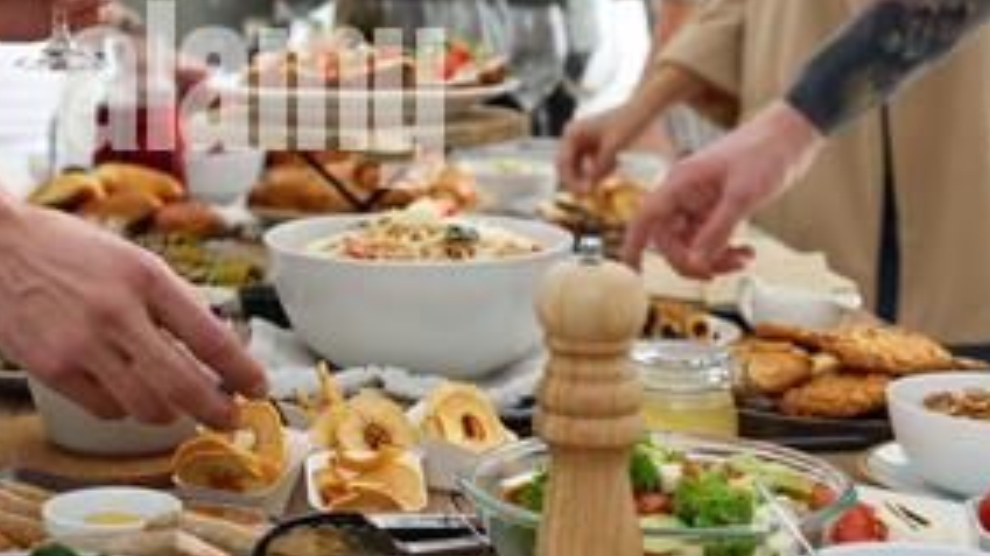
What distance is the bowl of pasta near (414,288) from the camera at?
The bowl of pasta near (414,288) sits about 244 centimeters away.
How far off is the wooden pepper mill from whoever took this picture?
It's 164 centimeters away.
